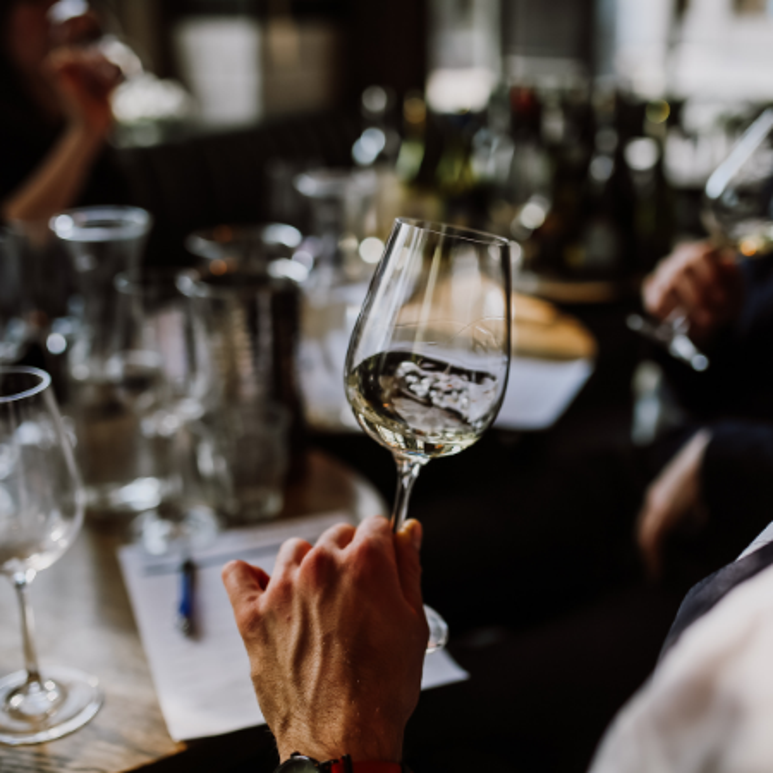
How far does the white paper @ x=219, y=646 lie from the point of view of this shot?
approx. 96.4 centimetres
